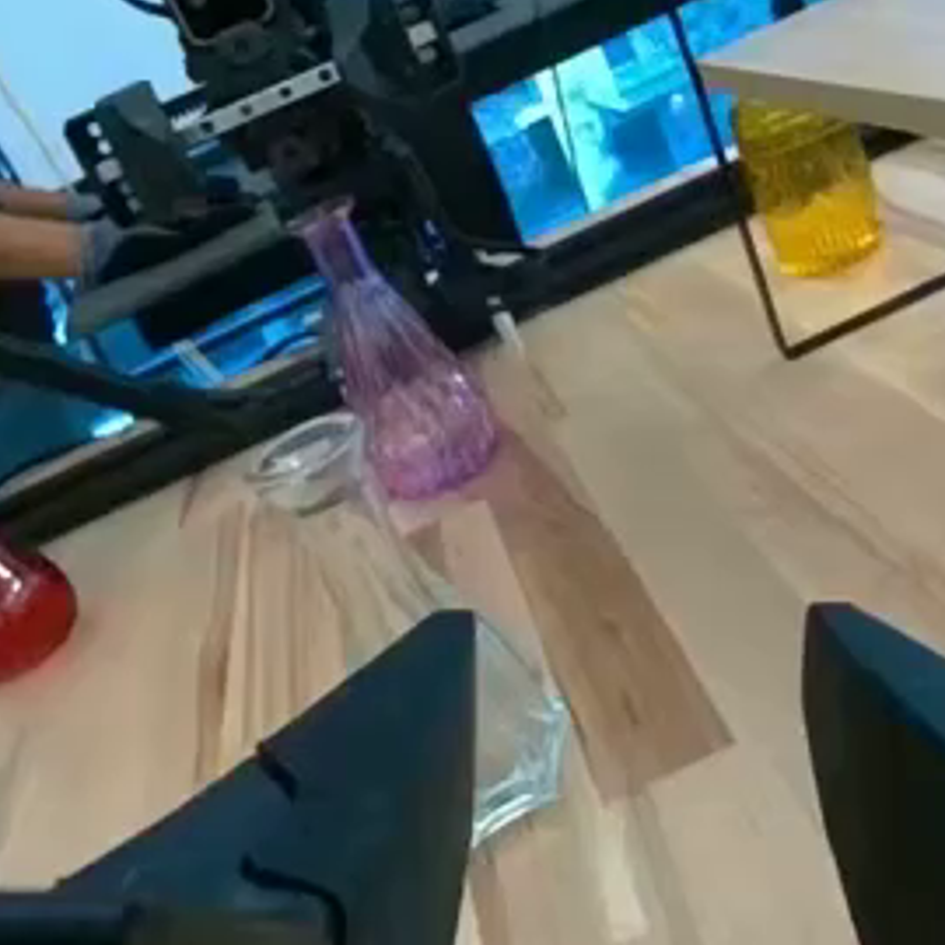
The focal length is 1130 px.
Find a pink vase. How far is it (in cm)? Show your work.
Position in the image: (418, 404)
Endpoints: (336, 203), (450, 489)
Apparent size = √((450 − 336)² + (489 − 203)²) = 308 px
Physical size ≈ 15.3 cm
Depth = focal length × physical size / apparent size = 1130 × 15.3 / 308 = 56.1 cm
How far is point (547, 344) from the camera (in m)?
0.689
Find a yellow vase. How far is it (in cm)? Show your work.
Position in the image: (806, 162)
Endpoints: (753, 195), (869, 168)
Apparent size = √((869 − 753)² + (195 − 168)²) = 119 px
Physical size ≈ 6.1 cm
Depth = focal length × physical size / apparent size = 1130 × 6.1 / 119 = 57.9 cm
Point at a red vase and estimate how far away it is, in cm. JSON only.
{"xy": [5, 603], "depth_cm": 57.4}
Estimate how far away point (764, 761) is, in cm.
32.4
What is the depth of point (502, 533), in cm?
50.3
